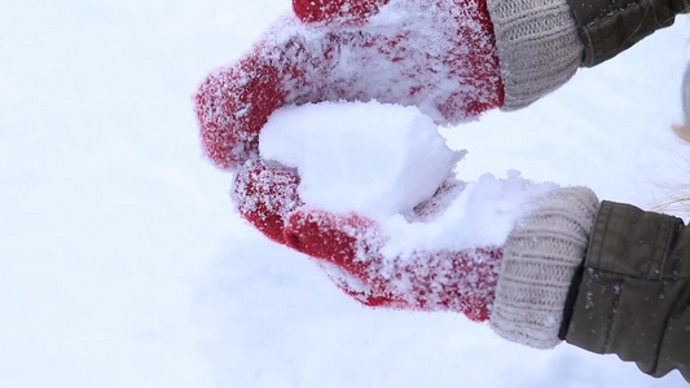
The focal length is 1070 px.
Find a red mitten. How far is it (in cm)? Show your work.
Location: (367, 248)
Endpoints: (234, 192), (493, 295)
Apparent size = √((493 − 234)² + (295 − 192)²) = 279 px
True size ≈ 16.2 cm
Distance = focal length × true size / apparent size = 1070 × 16.2 / 279 = 62.1 cm
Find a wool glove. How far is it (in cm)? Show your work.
Location: (436, 276)
Endpoints: (240, 211), (571, 281)
Apparent size = √((571 − 240)² + (281 − 211)²) = 338 px
True size ≈ 19.5 cm
Distance = focal length × true size / apparent size = 1070 × 19.5 / 338 = 61.7 cm
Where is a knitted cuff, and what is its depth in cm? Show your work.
Location: (543, 267)
Endpoints: (513, 340), (574, 188)
Apparent size = √((574 − 513)² + (340 − 188)²) = 164 px
True size ≈ 9.2 cm
Distance = focal length × true size / apparent size = 1070 × 9.2 / 164 = 60.0 cm
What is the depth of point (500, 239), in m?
0.609
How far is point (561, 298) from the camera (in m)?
0.591
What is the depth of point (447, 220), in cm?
62.2
